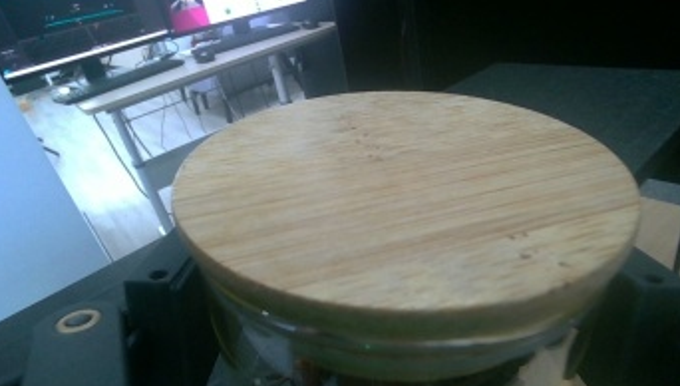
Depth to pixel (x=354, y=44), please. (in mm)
1570 mm

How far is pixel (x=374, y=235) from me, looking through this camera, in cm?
6.0 cm

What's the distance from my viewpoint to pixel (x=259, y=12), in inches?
73.7 in

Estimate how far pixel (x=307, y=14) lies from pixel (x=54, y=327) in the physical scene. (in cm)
203.3 cm

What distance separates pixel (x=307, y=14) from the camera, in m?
1.927 m

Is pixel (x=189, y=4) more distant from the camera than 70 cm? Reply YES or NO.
YES

